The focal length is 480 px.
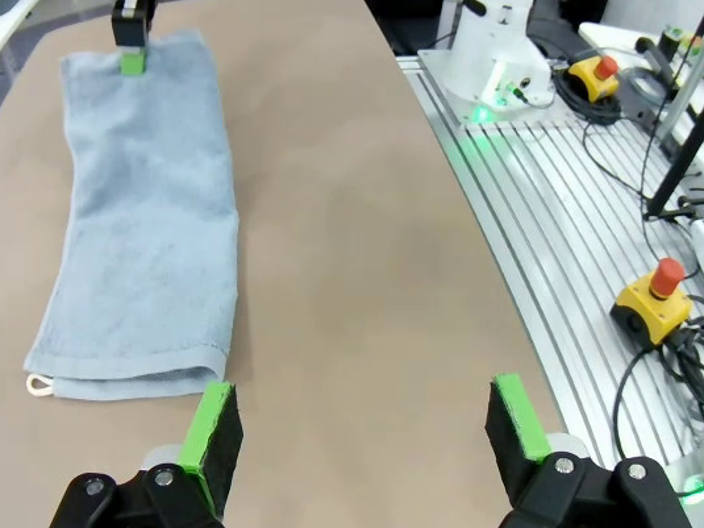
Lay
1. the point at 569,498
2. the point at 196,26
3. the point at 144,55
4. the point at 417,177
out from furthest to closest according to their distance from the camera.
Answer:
the point at 196,26 → the point at 417,177 → the point at 144,55 → the point at 569,498

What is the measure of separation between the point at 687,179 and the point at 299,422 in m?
0.808

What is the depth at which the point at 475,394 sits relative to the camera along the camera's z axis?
1.135 ft

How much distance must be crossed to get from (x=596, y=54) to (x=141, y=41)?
95.7cm

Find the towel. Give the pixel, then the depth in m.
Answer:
(140, 227), 0.419 m

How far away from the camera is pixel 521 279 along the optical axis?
581 mm

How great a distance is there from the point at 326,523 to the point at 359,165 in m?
0.339

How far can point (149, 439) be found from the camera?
311 millimetres

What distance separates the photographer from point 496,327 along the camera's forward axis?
381 mm

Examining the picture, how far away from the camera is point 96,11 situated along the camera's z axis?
266.3 centimetres

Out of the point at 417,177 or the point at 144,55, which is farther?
the point at 417,177

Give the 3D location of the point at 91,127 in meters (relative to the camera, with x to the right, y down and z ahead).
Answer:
(-0.250, -0.131, 0.399)

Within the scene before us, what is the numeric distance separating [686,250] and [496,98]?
1.335 ft

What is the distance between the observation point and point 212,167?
43.0 cm

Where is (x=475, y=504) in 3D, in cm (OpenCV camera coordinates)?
(8.5, 16.8, 29.6)

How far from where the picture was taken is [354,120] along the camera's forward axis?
53.0 cm

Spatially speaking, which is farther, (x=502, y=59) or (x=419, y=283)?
(x=502, y=59)

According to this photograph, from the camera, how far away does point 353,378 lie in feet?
1.150
